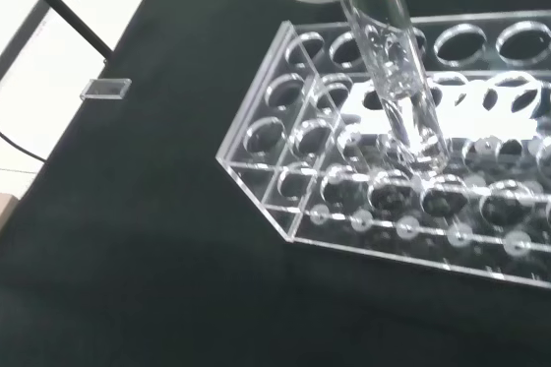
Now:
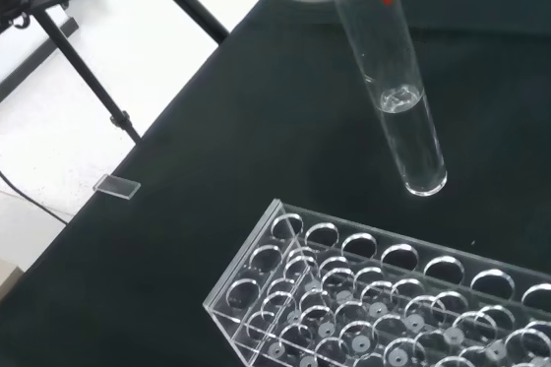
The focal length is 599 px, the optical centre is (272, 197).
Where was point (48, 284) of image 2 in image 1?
[47, 204]
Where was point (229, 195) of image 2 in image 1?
[233, 64]
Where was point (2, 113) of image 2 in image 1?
[3, 93]
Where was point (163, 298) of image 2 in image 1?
[177, 189]
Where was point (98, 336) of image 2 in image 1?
[111, 244]
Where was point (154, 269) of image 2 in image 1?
[162, 161]
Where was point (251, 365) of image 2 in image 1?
[293, 237]
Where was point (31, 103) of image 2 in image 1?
[30, 77]
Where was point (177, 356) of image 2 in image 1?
[204, 246]
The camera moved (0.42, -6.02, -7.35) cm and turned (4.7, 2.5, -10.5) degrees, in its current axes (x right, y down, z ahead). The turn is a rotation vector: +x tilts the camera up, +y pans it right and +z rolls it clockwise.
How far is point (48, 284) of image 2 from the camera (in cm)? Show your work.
Same point in image 1: (47, 204)
Lens distortion: small
Without the rotation = (47, 204) rotated by (-4.7, -2.5, 10.5) degrees = (14, 209)
Parallax in y = 209 - 284 = -75 px
Pixels from centre = 209 - 197 = 12 px
Depth = (focal length * move down - pixels from centre * move ahead) / parallax = (599 * (-6.02) - 12 * (-7.35)) / (-75) = (-3605.98 - (-88.2)) / (-75) = -3517.78 / (-75) = 46.9 cm
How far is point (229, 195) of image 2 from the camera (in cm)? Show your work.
Same point in image 1: (233, 64)
Lens distortion: small
Without the rotation = (233, 64) rotated by (-4.7, -2.5, 10.5) degrees = (228, 107)
Parallax in y = 107 - 195 = -88 px
Pixels from centre = 107 - 197 = -90 px
Depth = (focal length * move down - pixels from centre * move ahead) / parallax = (599 * (-6.02) - (-90) * (-7.35)) / (-88) = (-3605.98 - 661.5) / (-88) = -4267.48 / (-88) = 48.5 cm
